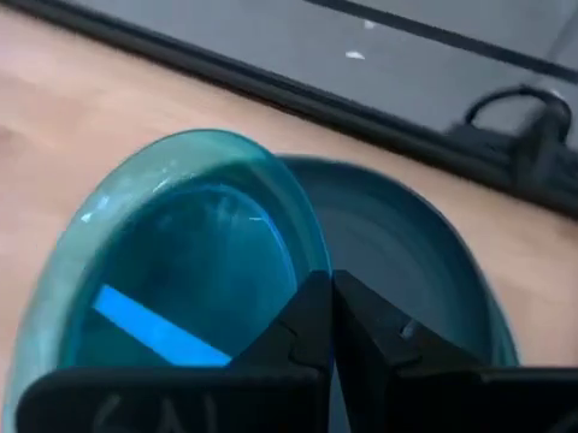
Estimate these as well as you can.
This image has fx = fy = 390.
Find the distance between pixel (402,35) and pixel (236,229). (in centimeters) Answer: Straight line: 148.7 cm.
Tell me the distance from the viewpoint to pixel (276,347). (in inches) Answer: 2.5 in.
